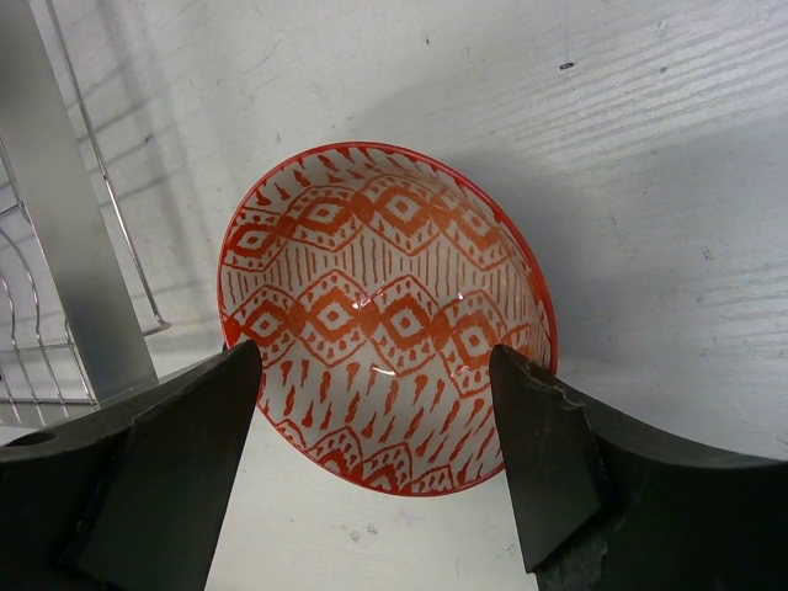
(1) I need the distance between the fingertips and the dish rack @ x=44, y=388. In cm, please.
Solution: 42.0 cm
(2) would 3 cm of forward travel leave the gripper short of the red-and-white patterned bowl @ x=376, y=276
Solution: yes
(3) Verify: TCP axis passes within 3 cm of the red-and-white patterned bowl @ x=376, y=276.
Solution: yes
